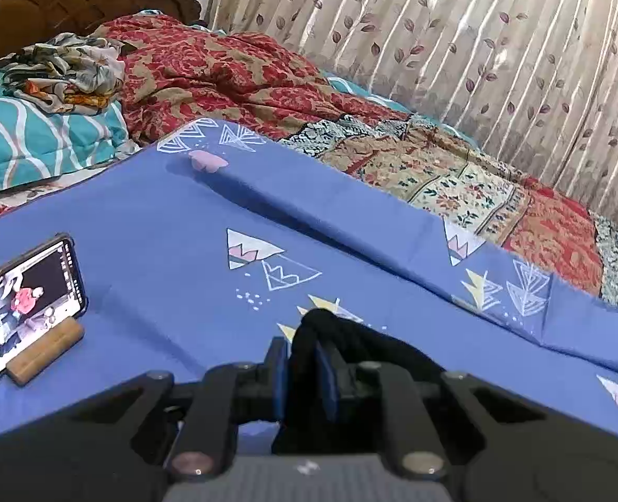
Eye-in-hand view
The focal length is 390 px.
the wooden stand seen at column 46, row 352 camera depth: 25.6 centimetres.
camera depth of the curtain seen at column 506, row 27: 105.1 centimetres.
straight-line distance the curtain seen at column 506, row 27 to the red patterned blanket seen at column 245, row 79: 92.3 centimetres.
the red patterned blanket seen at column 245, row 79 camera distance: 83.7 centimetres.
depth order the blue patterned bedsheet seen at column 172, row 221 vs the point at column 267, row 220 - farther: The point at column 267, row 220.
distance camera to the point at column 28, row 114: 45.6 centimetres.
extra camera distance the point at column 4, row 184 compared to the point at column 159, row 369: 12.8 centimetres.
